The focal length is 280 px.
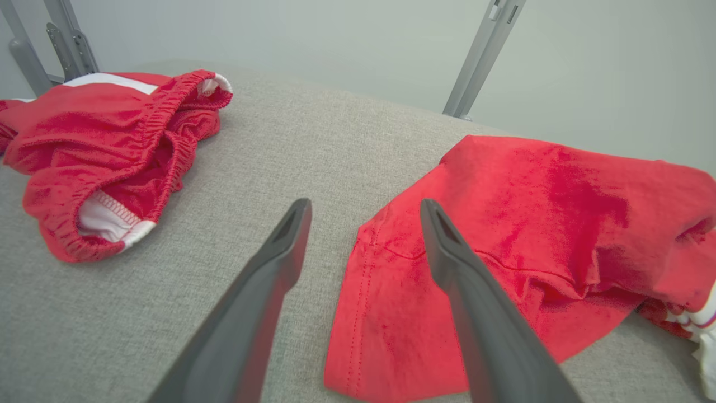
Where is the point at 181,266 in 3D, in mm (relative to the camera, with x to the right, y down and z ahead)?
(-109, 46, 168)

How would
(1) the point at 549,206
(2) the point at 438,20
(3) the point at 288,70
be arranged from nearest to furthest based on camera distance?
(1) the point at 549,206
(2) the point at 438,20
(3) the point at 288,70

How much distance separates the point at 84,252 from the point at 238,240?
3.15 inches

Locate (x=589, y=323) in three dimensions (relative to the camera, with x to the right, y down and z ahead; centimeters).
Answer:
(15.2, 8.6, 17.3)

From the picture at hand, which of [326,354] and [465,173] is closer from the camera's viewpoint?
[326,354]

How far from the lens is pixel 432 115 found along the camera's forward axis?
396mm

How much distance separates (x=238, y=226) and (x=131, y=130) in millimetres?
103

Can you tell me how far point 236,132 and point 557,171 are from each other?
284 millimetres

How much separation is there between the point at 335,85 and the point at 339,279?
0.605 metres

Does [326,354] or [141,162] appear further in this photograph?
[141,162]

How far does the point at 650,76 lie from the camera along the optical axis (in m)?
0.601

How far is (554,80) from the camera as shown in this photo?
25.06 inches

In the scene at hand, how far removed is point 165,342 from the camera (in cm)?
14.1

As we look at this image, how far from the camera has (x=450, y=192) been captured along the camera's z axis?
0.216 meters

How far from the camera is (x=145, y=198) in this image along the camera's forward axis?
180mm

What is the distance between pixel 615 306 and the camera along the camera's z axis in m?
0.178

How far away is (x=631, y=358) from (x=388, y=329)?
180mm

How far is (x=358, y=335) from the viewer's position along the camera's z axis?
15.0cm

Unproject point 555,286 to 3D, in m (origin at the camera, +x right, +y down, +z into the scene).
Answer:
(0.128, 0.061, 0.173)

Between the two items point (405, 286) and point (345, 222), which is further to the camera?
point (345, 222)

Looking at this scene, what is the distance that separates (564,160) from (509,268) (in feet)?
0.342

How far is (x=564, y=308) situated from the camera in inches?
7.06

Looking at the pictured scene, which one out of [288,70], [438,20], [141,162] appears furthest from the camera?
[288,70]
